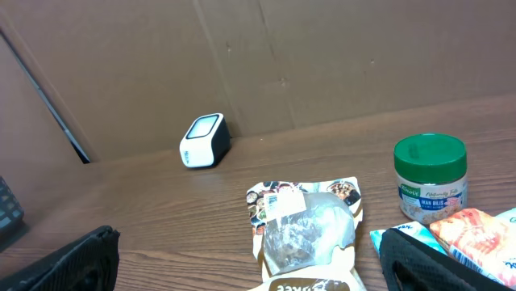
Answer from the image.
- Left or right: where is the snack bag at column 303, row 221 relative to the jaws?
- Right
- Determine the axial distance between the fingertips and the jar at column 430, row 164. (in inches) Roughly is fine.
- 6 in
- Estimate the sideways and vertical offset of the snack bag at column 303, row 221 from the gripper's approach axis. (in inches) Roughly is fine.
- Right by 2 in; down by 5 in
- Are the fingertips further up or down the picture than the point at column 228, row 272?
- Up
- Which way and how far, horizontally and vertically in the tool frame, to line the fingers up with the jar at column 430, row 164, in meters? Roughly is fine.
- Right by 0.17 m; down by 0.05 m
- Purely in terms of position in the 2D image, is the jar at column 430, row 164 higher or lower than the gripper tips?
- Higher
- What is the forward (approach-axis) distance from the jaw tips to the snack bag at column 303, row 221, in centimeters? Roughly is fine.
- 16 cm
